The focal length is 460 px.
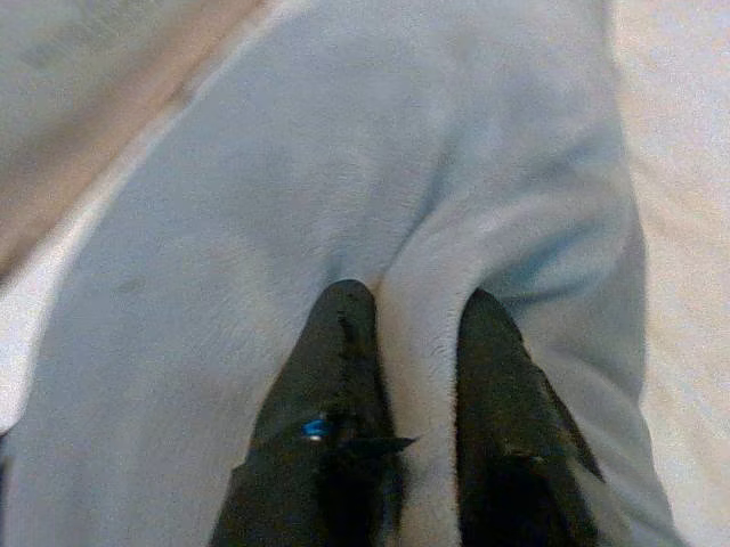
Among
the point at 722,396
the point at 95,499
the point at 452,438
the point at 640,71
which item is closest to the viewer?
the point at 452,438

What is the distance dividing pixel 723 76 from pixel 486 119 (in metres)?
0.317

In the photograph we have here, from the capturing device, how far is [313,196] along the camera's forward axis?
0.114m

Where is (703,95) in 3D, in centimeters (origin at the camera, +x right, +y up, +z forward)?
(23.8, 12.5, 32.1)

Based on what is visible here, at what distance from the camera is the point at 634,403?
4.60 inches

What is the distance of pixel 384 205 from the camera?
11.1 cm

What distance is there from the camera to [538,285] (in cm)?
9.9

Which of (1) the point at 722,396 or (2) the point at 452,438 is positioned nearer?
(2) the point at 452,438

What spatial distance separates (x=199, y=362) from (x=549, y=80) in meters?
0.123

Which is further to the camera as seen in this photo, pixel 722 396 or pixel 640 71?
pixel 640 71

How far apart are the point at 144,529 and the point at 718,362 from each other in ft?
0.762

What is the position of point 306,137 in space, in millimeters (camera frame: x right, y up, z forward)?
(-15, 36, 123)

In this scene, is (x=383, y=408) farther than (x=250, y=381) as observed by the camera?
No

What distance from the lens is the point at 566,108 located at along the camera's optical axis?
13.0cm

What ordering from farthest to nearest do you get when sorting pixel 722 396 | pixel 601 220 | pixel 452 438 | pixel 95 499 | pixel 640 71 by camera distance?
1. pixel 640 71
2. pixel 722 396
3. pixel 601 220
4. pixel 95 499
5. pixel 452 438

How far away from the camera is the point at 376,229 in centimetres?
10.8

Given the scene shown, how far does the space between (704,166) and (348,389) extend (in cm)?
31.3

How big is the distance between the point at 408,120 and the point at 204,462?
94 mm

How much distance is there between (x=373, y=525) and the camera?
59mm

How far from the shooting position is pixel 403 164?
4.57 inches

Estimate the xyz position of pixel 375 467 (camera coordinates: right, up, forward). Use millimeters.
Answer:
(2, -26, 61)

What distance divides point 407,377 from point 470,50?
11.1 centimetres

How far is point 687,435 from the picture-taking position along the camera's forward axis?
190mm
